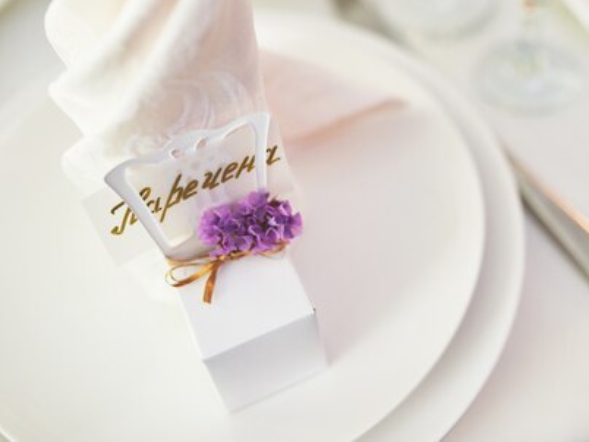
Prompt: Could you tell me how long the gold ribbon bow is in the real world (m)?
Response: 0.053 m

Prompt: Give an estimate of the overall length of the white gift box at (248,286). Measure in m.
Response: 0.114 m

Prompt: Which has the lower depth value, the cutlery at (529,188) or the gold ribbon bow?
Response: The gold ribbon bow

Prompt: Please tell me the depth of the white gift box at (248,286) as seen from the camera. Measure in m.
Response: 0.596 m

